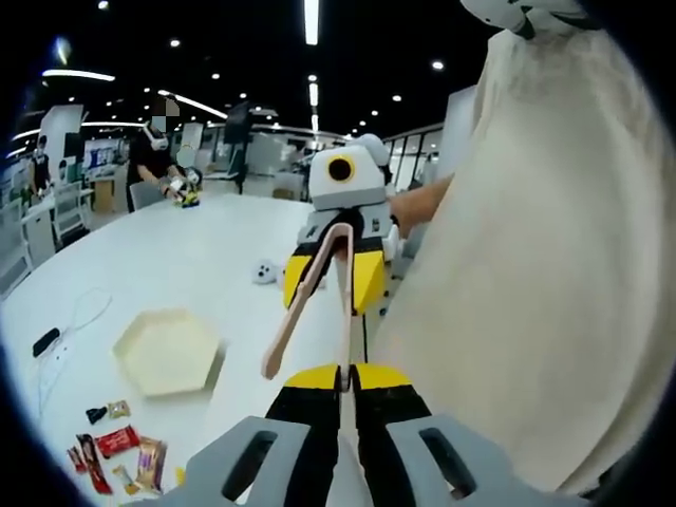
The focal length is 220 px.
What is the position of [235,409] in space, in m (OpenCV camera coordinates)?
(-0.155, 0.218, 0.244)

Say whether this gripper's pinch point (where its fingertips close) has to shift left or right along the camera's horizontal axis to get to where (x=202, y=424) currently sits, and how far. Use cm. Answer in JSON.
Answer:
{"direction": "left", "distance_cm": 19.1}

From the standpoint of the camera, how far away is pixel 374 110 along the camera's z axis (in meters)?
4.206

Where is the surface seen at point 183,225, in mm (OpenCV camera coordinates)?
(-721, -151, 824)

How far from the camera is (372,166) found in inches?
8.17

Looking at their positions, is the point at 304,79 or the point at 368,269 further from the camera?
the point at 304,79

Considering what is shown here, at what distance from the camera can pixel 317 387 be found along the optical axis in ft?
0.257

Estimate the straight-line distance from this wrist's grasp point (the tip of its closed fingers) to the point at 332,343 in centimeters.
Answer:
32.5

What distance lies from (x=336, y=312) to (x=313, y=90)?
185.46 inches

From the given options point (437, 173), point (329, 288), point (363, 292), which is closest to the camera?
point (363, 292)

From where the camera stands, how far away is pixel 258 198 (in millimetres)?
1592

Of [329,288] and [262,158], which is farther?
[262,158]

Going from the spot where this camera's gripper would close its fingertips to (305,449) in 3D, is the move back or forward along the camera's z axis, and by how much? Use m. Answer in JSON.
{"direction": "back", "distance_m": 0.080}

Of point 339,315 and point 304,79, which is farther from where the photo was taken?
point 304,79

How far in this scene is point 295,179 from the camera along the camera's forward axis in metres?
4.826

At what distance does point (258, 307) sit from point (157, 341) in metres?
0.245

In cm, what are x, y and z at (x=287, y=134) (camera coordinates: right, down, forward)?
(-135.9, -310.5, 487.7)

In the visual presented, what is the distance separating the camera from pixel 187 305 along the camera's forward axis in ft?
1.344

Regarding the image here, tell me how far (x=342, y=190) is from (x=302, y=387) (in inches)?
7.24

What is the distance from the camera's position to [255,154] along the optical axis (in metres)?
4.843

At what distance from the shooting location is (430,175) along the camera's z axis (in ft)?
8.447

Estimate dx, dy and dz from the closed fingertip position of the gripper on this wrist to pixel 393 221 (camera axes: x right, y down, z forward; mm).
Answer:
(56, -90, 102)

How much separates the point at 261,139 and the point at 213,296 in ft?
18.141

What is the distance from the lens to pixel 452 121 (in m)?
2.190

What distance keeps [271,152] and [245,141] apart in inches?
150.20

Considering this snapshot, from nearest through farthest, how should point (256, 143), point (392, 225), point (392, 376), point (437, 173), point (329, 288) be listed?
point (392, 376), point (392, 225), point (329, 288), point (437, 173), point (256, 143)

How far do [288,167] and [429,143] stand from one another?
3.349 m
